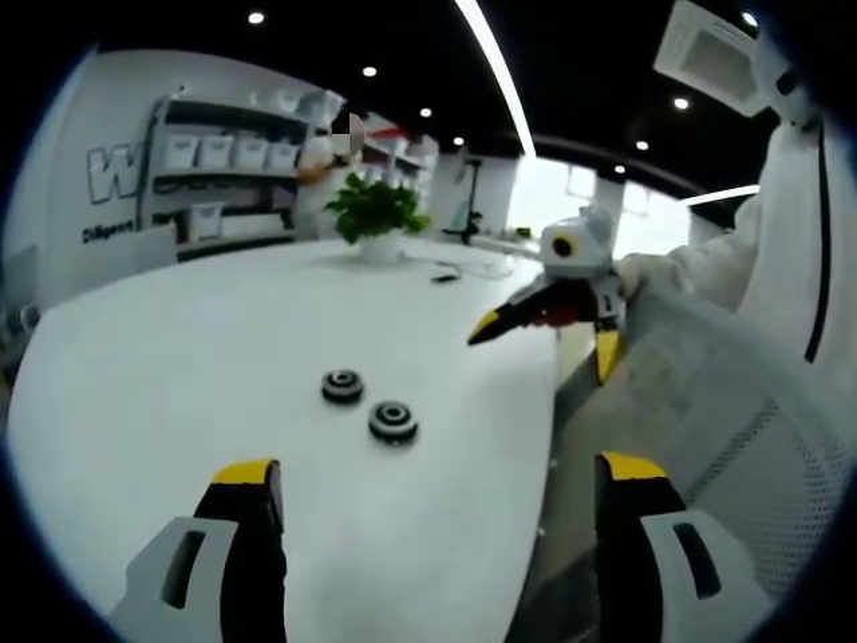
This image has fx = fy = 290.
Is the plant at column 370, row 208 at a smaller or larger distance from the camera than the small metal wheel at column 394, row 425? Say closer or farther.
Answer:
Farther
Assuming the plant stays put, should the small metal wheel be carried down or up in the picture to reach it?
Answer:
Up
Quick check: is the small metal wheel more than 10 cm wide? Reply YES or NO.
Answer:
NO
